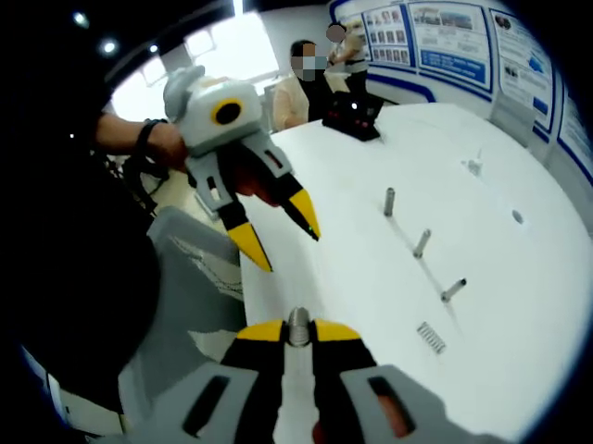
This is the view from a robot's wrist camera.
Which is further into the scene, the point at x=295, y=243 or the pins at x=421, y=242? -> In terms of distance to the camera, between the point at x=295, y=243 and the pins at x=421, y=242 the larger belongs to the point at x=295, y=243.
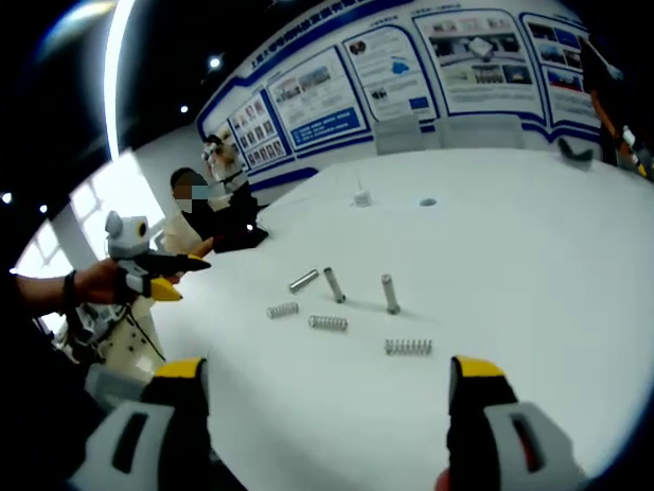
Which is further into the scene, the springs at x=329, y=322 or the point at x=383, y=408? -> In terms of distance to the camera, between the springs at x=329, y=322 and the point at x=383, y=408 the larger belongs to the springs at x=329, y=322.
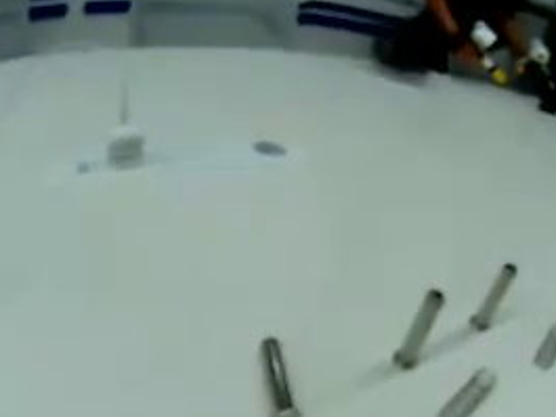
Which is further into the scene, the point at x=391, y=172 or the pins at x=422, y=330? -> In terms of distance to the camera, between the point at x=391, y=172 and the pins at x=422, y=330 the larger belongs to the point at x=391, y=172.
